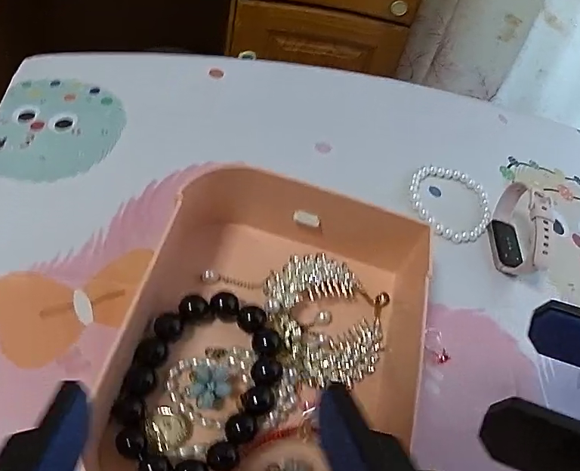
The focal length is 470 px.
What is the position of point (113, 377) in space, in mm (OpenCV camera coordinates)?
(-71, 58, 174)

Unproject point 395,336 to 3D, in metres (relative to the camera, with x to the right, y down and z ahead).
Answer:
(0.057, 0.052, 0.238)

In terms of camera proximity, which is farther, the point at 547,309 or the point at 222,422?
the point at 222,422

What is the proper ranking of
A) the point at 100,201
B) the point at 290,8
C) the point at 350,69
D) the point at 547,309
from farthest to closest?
the point at 350,69 → the point at 290,8 → the point at 100,201 → the point at 547,309

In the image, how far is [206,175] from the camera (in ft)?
0.76

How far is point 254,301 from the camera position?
24.5 cm

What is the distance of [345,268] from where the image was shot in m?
0.26

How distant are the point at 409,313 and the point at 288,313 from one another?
6.2cm

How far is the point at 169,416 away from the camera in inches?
7.65

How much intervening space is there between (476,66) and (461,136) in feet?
1.13

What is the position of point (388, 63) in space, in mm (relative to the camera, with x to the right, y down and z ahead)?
(207, -342, 878)

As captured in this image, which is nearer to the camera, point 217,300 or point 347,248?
point 217,300

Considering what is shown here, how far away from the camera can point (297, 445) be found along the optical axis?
20.2cm

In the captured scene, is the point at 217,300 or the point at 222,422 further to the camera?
the point at 217,300

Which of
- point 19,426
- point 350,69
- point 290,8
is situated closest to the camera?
point 19,426

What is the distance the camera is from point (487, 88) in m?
0.64

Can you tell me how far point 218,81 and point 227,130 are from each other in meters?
0.06

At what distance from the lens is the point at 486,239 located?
324 millimetres

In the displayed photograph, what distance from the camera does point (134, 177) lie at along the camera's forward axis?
0.28 metres

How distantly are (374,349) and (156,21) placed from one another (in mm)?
773

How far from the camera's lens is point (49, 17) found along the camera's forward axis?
80.5cm

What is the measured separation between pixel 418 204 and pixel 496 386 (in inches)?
5.26

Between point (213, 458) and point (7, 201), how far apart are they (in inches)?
7.85
